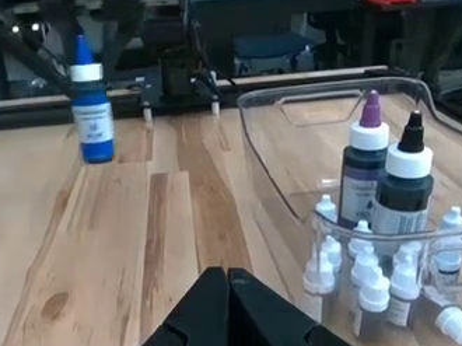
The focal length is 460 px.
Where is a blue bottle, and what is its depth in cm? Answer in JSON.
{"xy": [90, 105], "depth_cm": 43.1}
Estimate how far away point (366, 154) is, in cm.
30.9
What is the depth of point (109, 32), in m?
0.431
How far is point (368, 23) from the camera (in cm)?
275.5
